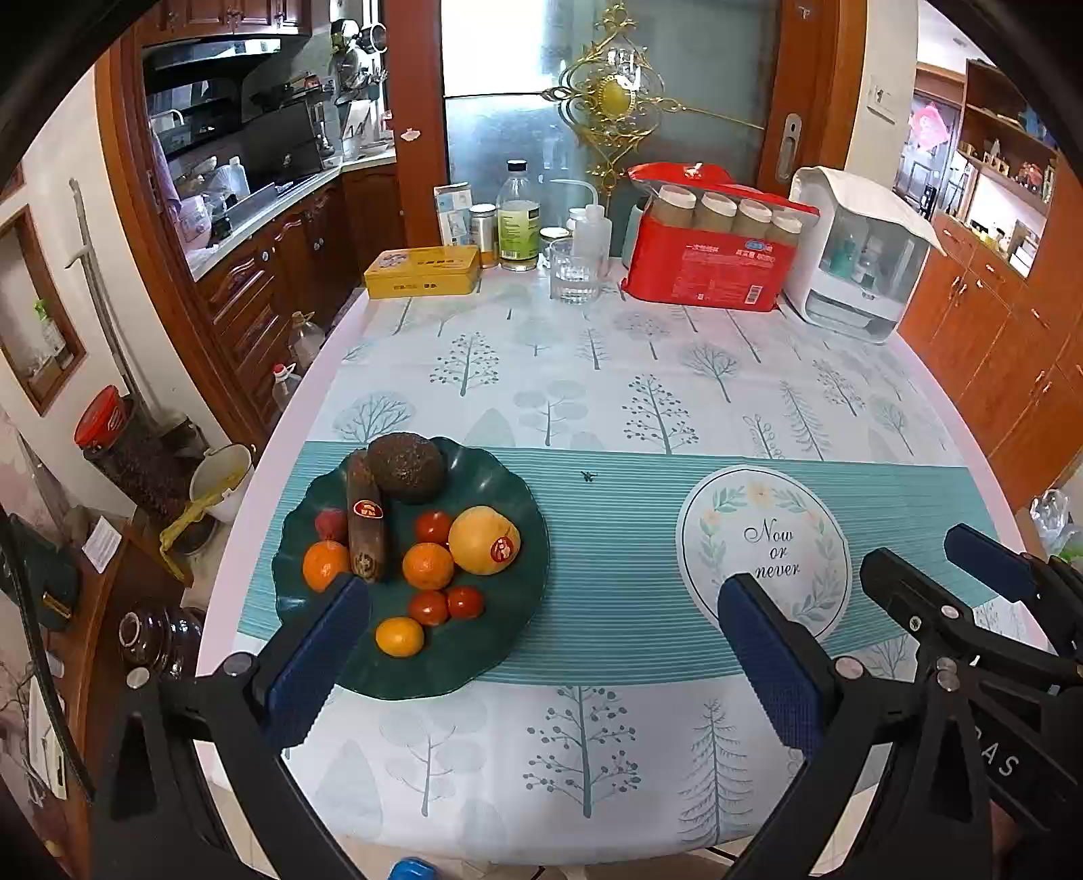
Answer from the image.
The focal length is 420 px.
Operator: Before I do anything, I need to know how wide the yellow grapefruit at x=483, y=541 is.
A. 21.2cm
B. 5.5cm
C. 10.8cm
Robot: B.
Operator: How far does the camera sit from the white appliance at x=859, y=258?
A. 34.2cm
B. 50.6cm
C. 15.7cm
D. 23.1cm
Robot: B.
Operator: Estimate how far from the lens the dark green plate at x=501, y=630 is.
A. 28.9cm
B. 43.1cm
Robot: A.
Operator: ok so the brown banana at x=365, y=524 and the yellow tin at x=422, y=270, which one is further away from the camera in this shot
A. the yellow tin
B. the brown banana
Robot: A.
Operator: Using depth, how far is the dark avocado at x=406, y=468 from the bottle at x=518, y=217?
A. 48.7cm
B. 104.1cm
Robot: A.
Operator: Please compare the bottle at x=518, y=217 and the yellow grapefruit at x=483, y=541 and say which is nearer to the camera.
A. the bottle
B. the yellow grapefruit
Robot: B.
